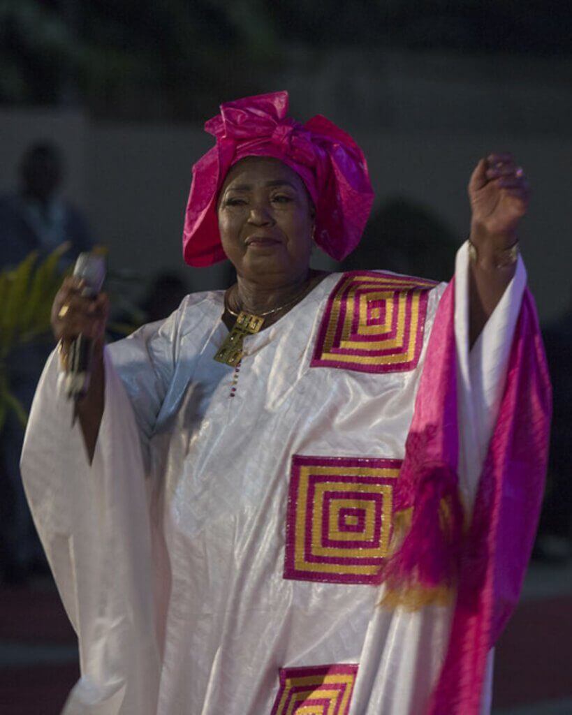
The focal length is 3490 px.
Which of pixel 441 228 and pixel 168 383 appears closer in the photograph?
pixel 168 383

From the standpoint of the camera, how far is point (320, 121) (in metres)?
9.00

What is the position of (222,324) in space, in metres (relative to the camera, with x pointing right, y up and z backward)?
(-0.16, 0.08, -8.84)

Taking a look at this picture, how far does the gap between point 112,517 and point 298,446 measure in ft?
1.65

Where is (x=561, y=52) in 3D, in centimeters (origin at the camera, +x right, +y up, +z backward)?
(265, 294, -3362)

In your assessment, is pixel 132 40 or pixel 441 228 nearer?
pixel 441 228

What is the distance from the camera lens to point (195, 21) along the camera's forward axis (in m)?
30.9

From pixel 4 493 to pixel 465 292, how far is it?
10611mm

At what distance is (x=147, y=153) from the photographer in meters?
24.0

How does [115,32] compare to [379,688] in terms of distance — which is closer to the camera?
[379,688]

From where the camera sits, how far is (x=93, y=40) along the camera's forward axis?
30297mm

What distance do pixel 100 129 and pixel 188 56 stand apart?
7.52 metres

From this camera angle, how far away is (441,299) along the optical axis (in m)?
7.90

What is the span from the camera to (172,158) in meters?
24.0

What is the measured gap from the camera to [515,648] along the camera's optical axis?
15.9 m

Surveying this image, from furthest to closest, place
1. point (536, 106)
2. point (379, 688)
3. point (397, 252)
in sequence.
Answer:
1. point (536, 106)
2. point (397, 252)
3. point (379, 688)

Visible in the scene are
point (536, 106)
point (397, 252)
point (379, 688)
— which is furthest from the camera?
point (536, 106)

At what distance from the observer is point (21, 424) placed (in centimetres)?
1795

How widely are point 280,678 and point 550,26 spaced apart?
26955 mm

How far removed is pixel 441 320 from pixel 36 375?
9679 millimetres

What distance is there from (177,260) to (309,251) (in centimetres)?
1468

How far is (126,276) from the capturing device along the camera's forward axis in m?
14.6

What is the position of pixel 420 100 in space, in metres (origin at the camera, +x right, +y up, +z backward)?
(1.16, 2.22, -30.17)
